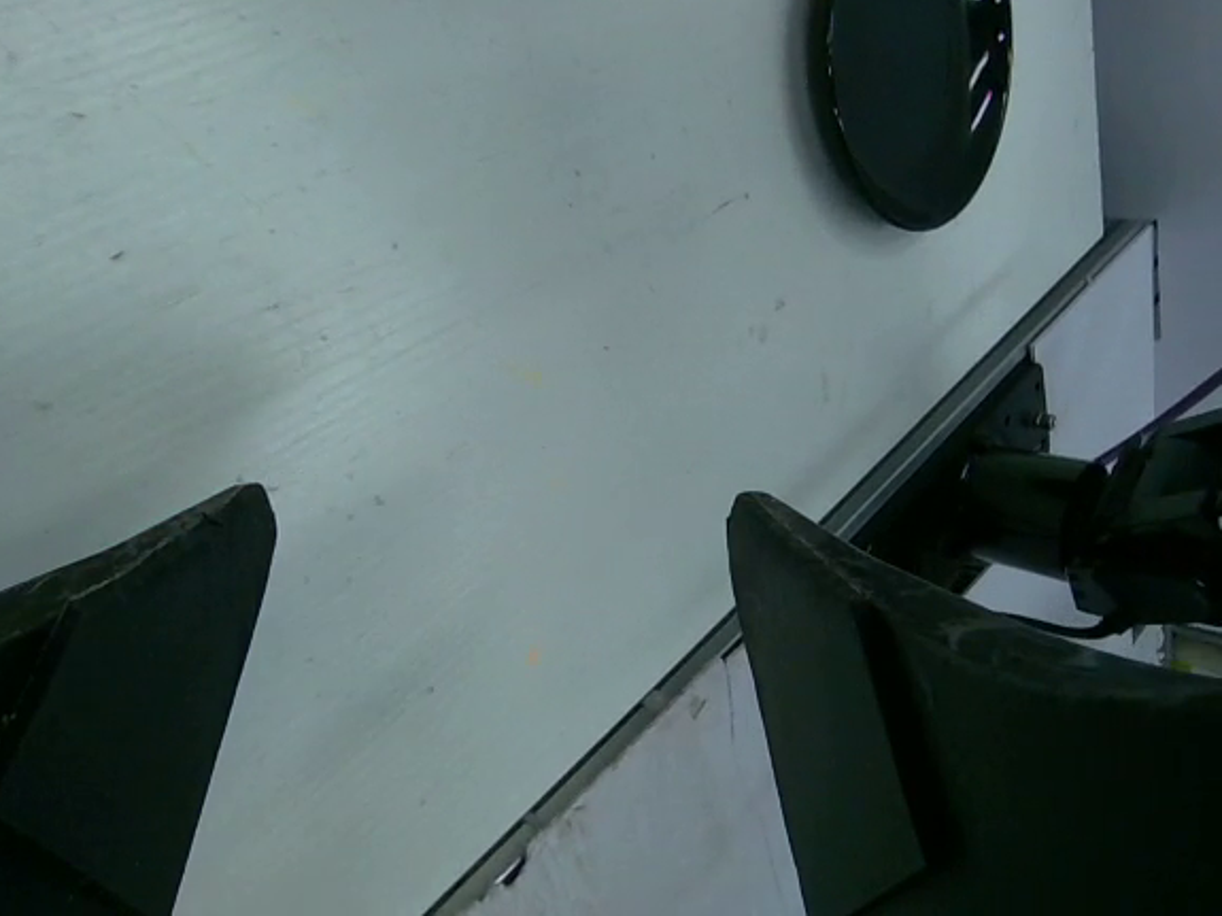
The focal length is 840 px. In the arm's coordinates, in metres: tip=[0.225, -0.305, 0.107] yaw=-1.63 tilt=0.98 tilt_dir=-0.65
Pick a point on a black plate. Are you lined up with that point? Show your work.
Black plate: pixel (912, 45)
Going straight down, the gripper lands at: (287, 445)
Error right in the picture ≈ 0.282 m
Error up in the picture ≈ 0.149 m
Picture right, in the arm's axes = (cos(yaw), sin(yaw)) = (cos(-1.63), sin(-1.63)) = (-0.059, -0.998)
Picture up, in the arm's axes = (-sin(yaw), cos(yaw)) = (0.998, -0.059)
Move = error right × picture right + error up × picture up = 0.282 × (-0.059, -0.998) + 0.149 × (0.998, -0.059) = (0.132, -0.290) m
Goal = tip + move = (0.225, -0.305) + (0.132, -0.290) = (0.357, -0.595) m
Length of the move = √(0.132² + (-0.290)²) = 0.319 m
Lined up (within 0.02 m)? 0.319 ≥ 0.02, so no
